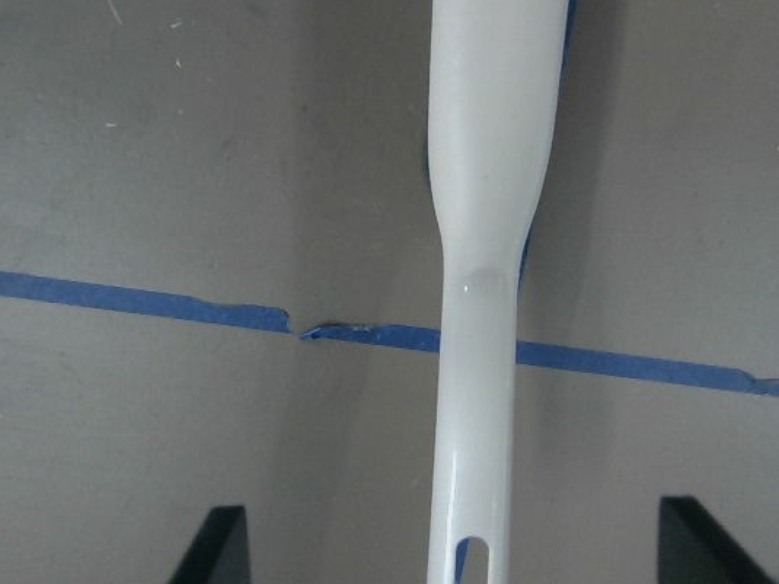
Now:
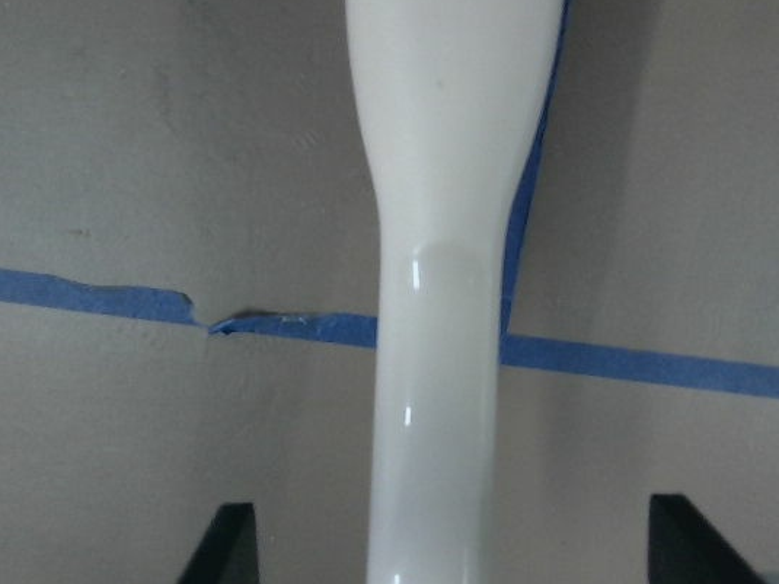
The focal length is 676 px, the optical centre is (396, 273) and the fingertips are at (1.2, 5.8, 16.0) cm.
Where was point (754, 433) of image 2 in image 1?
[685, 413]
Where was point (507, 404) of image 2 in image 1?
[511, 392]
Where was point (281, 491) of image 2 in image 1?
[343, 462]
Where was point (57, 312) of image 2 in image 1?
[191, 323]
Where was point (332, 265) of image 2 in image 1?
[390, 290]
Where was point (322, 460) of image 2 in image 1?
[375, 437]
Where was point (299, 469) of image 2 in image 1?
[357, 444]
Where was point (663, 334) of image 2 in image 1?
[619, 339]
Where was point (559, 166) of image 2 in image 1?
[547, 221]
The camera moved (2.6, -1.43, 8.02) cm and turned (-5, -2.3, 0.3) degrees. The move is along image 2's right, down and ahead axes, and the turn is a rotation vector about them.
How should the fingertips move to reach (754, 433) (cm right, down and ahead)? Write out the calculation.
Same point in image 1: (685, 413)
Lens distortion: small
Corrected for the turn = (685, 413) rotated by (5, 2.3, -0.3) degrees = (714, 353)
Disparity in y = 353 - 433 = -80 px
Pixels from centre = 353 - 273 = 80 px
Depth = (focal length * move down - pixels from centre * move ahead) / disparity = (676 * (-1.43) - 80 * 8.02) / (-80) = (-966.68 - 641.6) / (-80) = -1608.28 / (-80) = 20.1 cm
Right of the camera = (x - centre x) * depth / focal length = (754 - 396) * 20.1 / 676 = 10.6 cm
Down from the camera = (y - centre y) * depth / focal length = (433 - 273) * 20.1 / 676 = 4.8 cm
From the fingertips = (right, down, depth) - fingertips = (10.6, 4.8, 20.1) - (1.2, 5.8, 16.0) = (9.4, -1.0, 4.1) cm
Between the fingers? no
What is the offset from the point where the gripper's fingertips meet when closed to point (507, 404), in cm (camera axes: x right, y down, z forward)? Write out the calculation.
Same point in image 1: (511, 392)
Lens distortion: small
Corrected for the turn = (511, 392) rotated by (5, 2.3, -0.3) degrees = (538, 332)
Disparity in y = 332 - 404 = -72 px
Pixels from centre = 332 - 273 = 59 px
Depth = (focal length * move down - pixels from centre * move ahead) / disparity = (676 * (-1.43) - 59 * 8.02) / (-72) = (-966.68 - 473.18) / (-72) = -1439.86 / (-72) = 20.0 cm
Right of the camera = (x - centre x) * depth / focal length = (507 - 396) * 20.0 / 676 = 3.3 cm
Down from the camera = (y - centre y) * depth / focal length = (404 - 273) * 20.0 / 676 = 3.9 cm
From the fingertips = (right, down, depth) - fingertips = (3.3, 3.9, 20.0) - (1.2, 5.8, 16.0) = (2.1, -1.9, 4.0) cm
Between the fingers? no
